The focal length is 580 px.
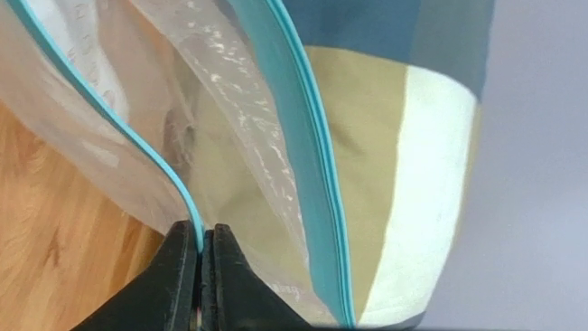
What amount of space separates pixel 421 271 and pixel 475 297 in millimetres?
271

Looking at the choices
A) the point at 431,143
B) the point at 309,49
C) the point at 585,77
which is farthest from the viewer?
the point at 585,77

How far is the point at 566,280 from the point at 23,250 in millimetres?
599

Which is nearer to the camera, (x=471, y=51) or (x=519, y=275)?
(x=471, y=51)

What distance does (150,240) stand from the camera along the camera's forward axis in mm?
405

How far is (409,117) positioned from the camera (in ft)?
1.411

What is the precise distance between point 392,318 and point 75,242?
0.257 meters

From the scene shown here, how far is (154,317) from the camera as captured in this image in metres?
0.085

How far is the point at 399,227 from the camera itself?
438mm

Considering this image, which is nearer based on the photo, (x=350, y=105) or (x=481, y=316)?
(x=350, y=105)

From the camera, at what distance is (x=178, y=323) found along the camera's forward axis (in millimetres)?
86

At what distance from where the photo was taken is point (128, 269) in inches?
15.20

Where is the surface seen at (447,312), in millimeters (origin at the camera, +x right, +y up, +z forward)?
(179, -175, 731)

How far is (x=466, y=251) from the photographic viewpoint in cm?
72.8

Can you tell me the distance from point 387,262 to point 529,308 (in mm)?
344

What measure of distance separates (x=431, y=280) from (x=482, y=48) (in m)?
0.198

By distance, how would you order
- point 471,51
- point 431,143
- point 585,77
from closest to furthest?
point 431,143
point 471,51
point 585,77

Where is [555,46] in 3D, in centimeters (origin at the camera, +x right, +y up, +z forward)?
(28.9, 13.4, 71.1)

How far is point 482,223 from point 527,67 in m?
0.186

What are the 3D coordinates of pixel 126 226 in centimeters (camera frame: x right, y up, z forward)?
(-11.2, -4.1, 37.9)

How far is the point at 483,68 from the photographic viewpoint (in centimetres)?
52.5

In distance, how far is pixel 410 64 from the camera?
42.4 centimetres

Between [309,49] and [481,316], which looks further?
[481,316]
